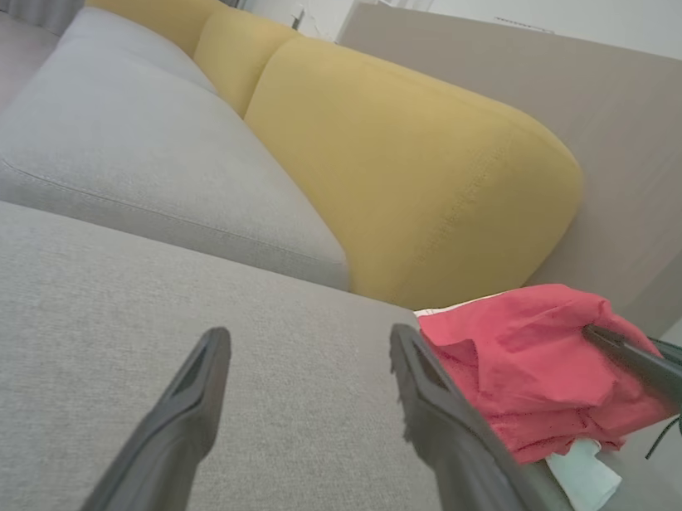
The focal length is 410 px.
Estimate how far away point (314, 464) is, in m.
0.230
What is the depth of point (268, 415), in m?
0.244
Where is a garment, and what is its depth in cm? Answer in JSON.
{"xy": [522, 370], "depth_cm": 30.2}
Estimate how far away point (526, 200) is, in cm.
65.2
